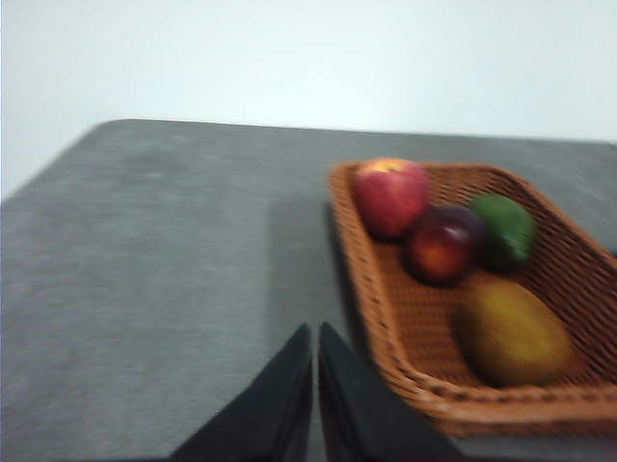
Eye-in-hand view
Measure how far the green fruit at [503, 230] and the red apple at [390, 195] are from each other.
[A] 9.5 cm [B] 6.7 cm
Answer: A
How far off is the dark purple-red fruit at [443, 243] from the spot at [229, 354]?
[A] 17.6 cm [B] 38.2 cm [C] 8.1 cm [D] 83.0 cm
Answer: A
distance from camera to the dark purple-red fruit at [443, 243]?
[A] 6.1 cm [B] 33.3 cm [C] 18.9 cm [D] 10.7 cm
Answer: B
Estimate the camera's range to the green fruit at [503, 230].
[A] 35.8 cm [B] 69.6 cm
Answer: A
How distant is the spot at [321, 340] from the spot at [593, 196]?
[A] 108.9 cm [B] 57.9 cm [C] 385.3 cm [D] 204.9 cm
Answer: B
